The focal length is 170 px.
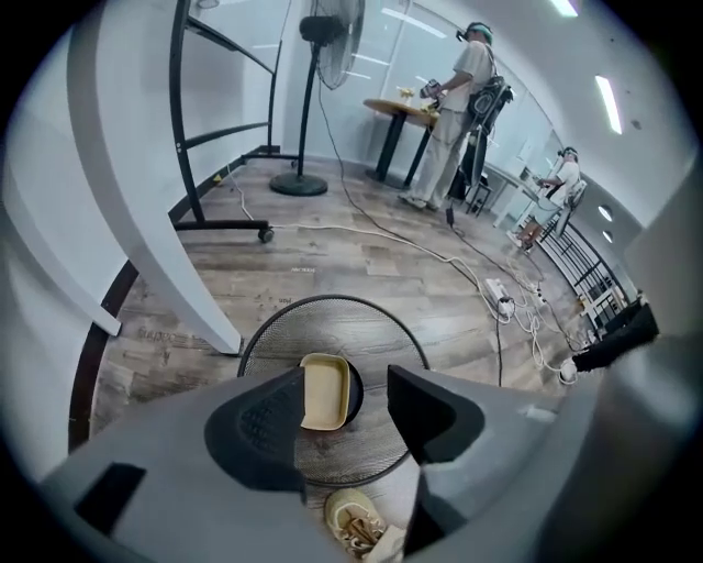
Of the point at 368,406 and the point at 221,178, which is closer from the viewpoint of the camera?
the point at 368,406

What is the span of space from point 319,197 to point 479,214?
2.47 meters

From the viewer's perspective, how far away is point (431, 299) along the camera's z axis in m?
0.67

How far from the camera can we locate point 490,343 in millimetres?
586

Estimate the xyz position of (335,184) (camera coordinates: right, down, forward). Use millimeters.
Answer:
(-151, -840, 1263)

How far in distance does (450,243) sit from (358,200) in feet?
2.39

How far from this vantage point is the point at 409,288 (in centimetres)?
67.2

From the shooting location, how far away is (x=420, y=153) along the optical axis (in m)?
1.53

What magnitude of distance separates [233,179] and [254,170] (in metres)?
0.27

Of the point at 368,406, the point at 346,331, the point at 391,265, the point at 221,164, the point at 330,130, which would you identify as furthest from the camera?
the point at 330,130

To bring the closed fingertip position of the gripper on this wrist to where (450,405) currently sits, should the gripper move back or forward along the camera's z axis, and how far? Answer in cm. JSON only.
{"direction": "back", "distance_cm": 5.7}

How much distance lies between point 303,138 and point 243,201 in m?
0.56

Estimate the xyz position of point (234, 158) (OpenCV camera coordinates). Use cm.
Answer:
(-108.5, -114.5, 110.2)

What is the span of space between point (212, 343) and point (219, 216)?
0.75 metres

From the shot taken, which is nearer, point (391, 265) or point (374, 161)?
point (391, 265)

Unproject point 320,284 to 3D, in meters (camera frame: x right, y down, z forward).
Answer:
(-0.120, 0.000, 0.586)

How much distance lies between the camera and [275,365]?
0.40 m

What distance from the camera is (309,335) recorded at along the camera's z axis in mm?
470

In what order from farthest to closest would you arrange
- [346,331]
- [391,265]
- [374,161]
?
[374,161] → [391,265] → [346,331]

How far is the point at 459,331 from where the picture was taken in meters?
0.59

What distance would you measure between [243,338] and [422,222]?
127.4 cm

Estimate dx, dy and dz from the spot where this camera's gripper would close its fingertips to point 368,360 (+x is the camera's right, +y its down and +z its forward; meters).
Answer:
(0.036, 0.171, 0.354)

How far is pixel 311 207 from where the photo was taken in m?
0.92

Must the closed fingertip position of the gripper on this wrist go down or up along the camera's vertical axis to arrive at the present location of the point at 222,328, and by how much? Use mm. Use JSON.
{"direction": "down", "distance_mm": 40}

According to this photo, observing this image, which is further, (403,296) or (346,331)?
(403,296)

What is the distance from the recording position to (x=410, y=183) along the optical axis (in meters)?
1.82

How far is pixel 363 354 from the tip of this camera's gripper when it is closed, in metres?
0.39
